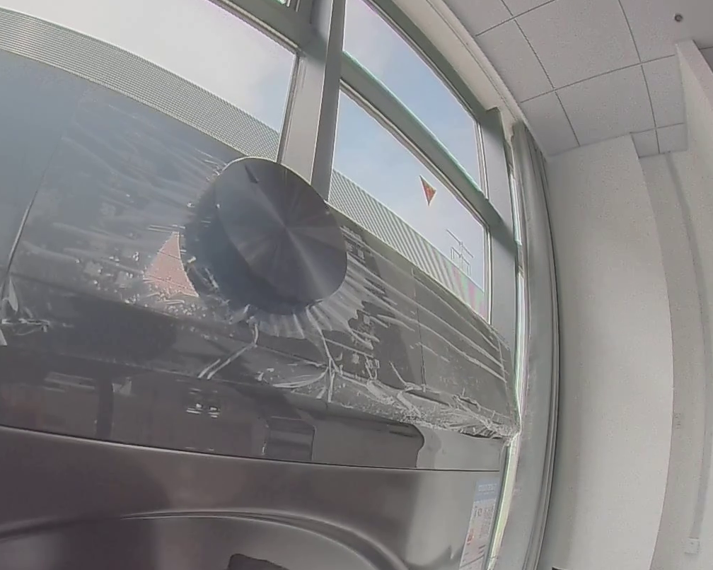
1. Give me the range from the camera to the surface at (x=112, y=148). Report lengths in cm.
10.0 cm
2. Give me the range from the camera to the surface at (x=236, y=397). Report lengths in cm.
11.3 cm
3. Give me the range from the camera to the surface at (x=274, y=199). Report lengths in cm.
13.1 cm
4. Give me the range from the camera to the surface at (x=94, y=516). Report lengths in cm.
7.2 cm
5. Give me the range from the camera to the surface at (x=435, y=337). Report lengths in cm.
22.6 cm
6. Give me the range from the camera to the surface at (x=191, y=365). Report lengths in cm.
10.2 cm
